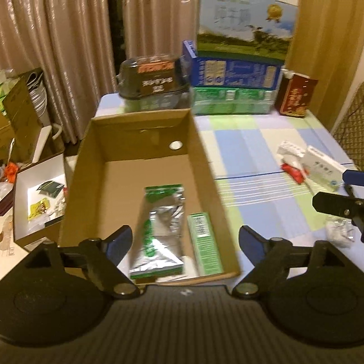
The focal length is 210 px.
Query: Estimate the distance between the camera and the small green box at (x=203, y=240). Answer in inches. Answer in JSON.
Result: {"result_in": 12.0}
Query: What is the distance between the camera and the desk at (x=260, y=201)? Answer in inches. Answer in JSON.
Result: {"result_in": 16.6}
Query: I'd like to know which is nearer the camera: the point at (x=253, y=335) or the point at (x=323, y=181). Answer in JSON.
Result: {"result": "point at (x=253, y=335)"}
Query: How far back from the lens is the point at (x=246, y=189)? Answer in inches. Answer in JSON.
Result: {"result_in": 17.5}
